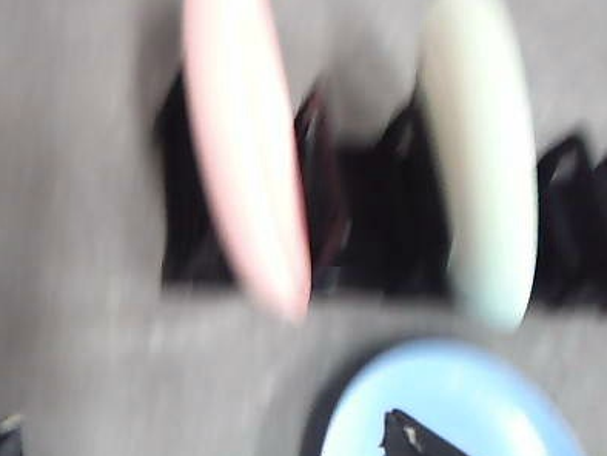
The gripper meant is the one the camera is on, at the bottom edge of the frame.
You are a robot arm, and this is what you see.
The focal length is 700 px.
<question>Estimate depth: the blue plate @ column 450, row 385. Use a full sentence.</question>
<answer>Seen from the camera, the blue plate lies at a depth of 45.6 centimeters.</answer>
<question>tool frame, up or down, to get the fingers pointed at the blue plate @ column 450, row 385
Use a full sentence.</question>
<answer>In the end effector's frame, the vertical direction toward the blue plate @ column 450, row 385 is down.</answer>
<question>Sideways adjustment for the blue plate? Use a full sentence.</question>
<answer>I need to move sideways to line up with the blue plate, and the move is 15.9 centimeters right.</answer>
